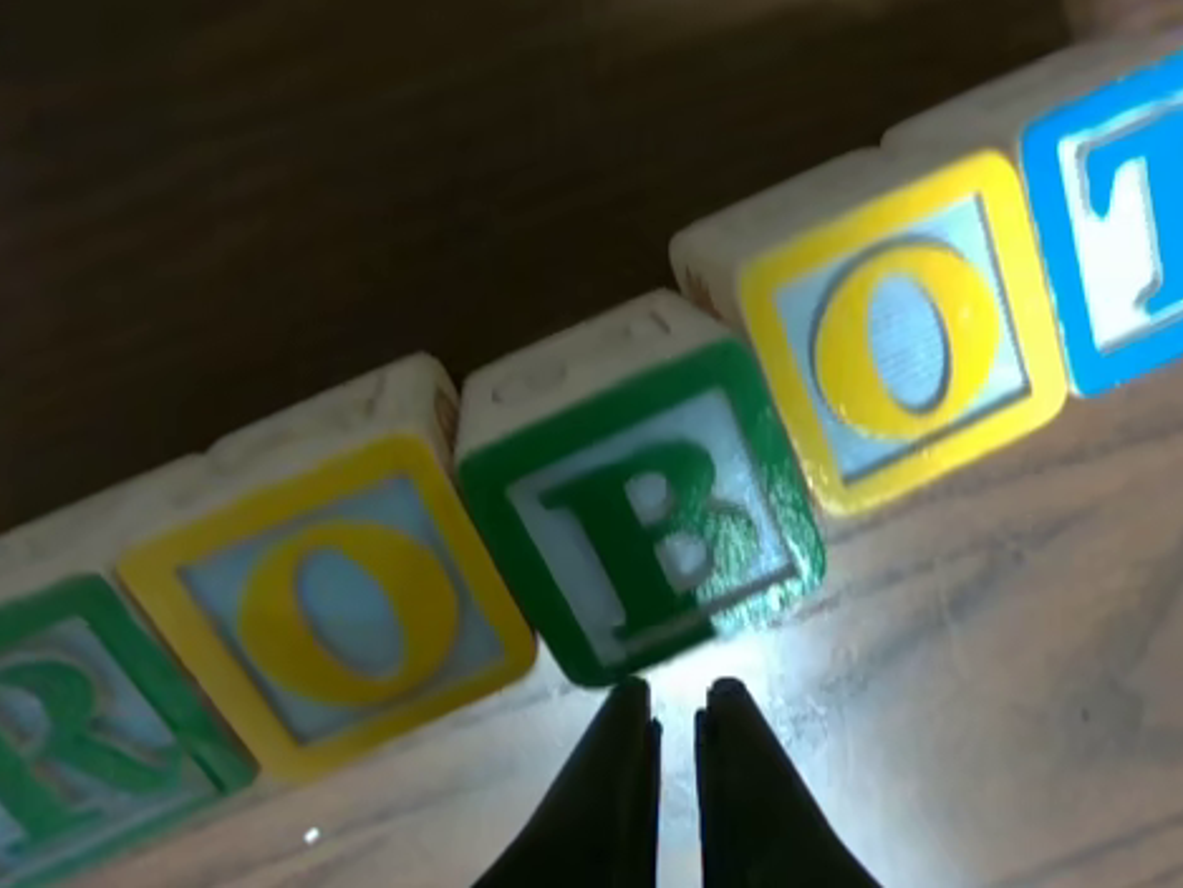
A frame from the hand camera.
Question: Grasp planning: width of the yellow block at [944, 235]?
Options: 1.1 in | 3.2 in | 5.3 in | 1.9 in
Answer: 1.1 in

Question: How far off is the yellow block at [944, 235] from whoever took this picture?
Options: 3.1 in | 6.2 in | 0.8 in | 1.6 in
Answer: 3.1 in

